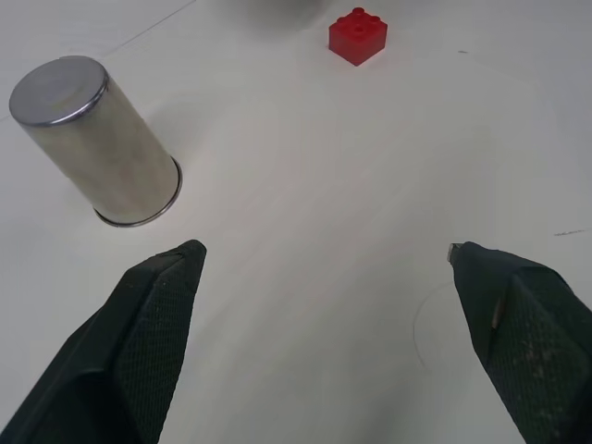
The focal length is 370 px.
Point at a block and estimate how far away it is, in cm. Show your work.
Location: (358, 38)
Edges: (335, 21), (381, 50)
Size in pixels = √((381 − 335)² + (50 − 21)²) = 54 px
Physical size ≈ 4.0 cm
Depth = focal length × physical size / size in pixels = 370 × 4.0 / 54 = 27.4 cm
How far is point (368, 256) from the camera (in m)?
0.200
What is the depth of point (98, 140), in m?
0.176
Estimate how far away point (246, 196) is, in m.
0.232
